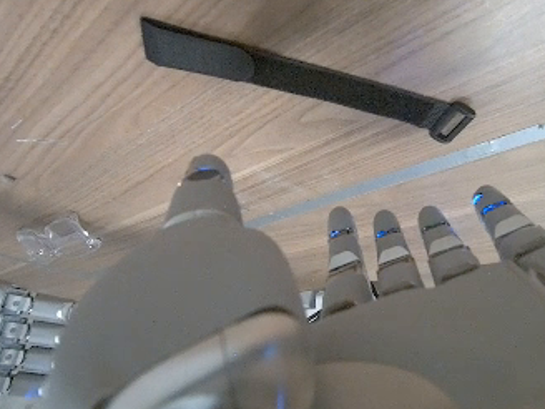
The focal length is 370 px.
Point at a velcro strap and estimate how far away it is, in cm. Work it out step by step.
Position in the image: (293, 75)
Edge pixels: (143, 39), (466, 126)
Size in pixels = √((466 − 143)² + (126 − 39)²) = 335 px
Real size ≈ 19.8 cm
Depth = focal length × real size ÷ size in pixels = 370 × 19.8 ÷ 335 = 21.9 cm
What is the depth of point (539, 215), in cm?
36.6
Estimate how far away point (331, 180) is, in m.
0.322
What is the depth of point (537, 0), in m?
0.172
